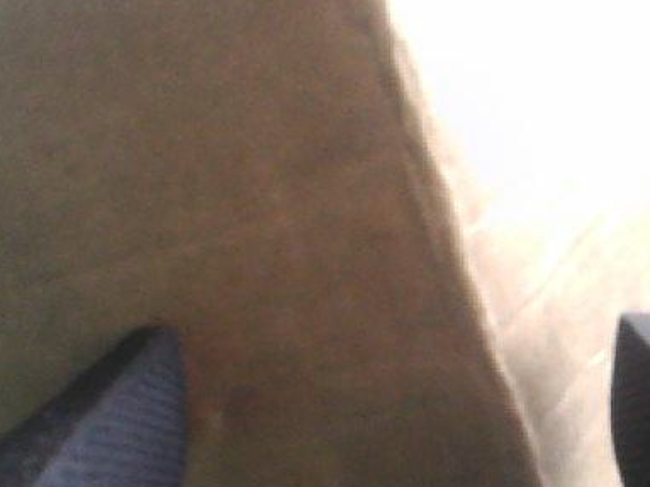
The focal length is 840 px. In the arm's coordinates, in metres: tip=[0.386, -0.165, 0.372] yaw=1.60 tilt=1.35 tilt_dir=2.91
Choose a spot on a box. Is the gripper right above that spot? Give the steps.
Box: pixel (277, 184)
Going straight down, the gripper lands at: (400, 378)
Gap right in the image ≈ -0.032 m
Gap up in the image ≈ 0.011 m
Image right, in the arm's axes = (cos(yaw), sin(yaw)) = (cos(1.60), sin(1.60)) = (-0.029, 1.000)
Image up, in the arm's axes = (-sin(yaw), cos(yaw)) = (-1.000, -0.029)
Move = gap right × image right + gap up × image up = -0.032 × (-0.029, 1.000) + 0.011 × (-1.000, -0.029) = (-0.010, -0.032) m
Target = tip + move = (0.386, -0.165) + (-0.010, -0.032) = (0.376, -0.197) m
Distance to move = √((-0.010)² + (-0.032)²) = 0.034 m
Lined up (within 0.02 m)? 0.034 ≥ 0.02, so no
